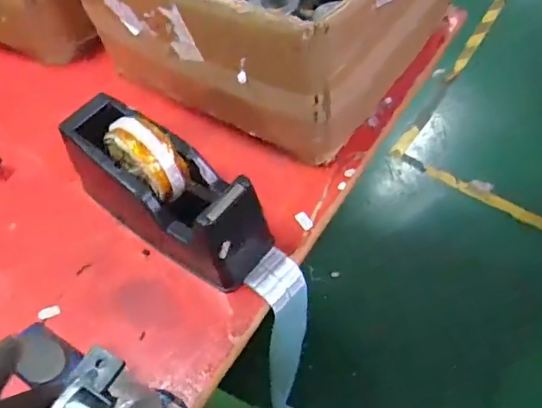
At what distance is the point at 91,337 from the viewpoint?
443mm

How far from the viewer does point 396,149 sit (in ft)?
4.836

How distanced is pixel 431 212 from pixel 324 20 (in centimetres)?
112.6

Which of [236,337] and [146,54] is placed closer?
[236,337]

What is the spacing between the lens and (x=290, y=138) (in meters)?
0.502

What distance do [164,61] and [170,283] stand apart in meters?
0.220

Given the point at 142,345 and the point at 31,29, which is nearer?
the point at 142,345

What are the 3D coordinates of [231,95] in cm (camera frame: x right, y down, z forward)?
(-3.8, -10.4, 49.1)

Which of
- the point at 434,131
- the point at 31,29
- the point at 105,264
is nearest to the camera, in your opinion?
the point at 105,264

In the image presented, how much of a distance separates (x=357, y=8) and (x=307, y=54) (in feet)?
0.173

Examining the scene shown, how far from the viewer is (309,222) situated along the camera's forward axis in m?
0.490

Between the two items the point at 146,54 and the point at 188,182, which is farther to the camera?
the point at 146,54

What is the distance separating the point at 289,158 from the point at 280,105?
7.2 centimetres

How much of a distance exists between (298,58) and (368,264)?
1.090m

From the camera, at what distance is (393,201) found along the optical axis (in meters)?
1.416

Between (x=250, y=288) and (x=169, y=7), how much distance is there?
0.254 meters

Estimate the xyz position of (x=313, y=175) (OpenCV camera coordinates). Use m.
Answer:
(0.043, -0.029, 0.518)

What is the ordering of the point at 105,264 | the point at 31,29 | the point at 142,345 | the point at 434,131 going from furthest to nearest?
the point at 434,131 > the point at 31,29 > the point at 105,264 > the point at 142,345

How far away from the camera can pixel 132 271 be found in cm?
47.8

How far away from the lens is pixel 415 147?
1.495 metres

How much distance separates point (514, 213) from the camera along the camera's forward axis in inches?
57.61

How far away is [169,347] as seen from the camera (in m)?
0.438

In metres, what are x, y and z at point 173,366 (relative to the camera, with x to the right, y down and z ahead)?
(-0.082, 0.135, 0.427)
